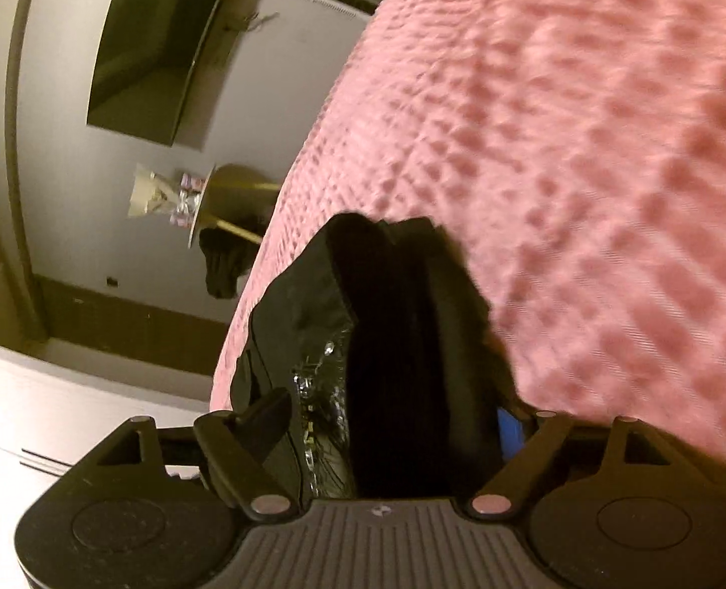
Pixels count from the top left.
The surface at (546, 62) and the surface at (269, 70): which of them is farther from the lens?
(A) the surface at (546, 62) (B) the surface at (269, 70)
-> (B) the surface at (269, 70)
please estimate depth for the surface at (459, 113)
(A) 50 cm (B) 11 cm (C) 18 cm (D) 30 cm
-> (C) 18 cm
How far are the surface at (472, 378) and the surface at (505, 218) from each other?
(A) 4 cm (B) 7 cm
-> (B) 7 cm
